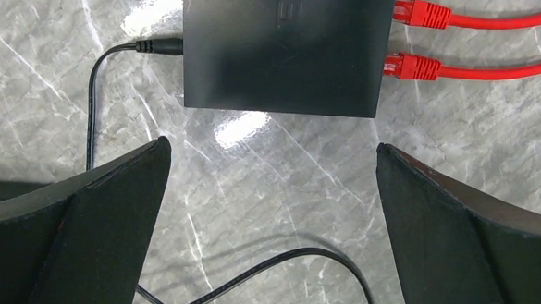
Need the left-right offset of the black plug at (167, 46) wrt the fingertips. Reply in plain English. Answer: 5.6 centimeters to the left to line up with the black plug at (167, 46).
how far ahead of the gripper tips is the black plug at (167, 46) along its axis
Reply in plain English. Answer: 6.0 centimeters.
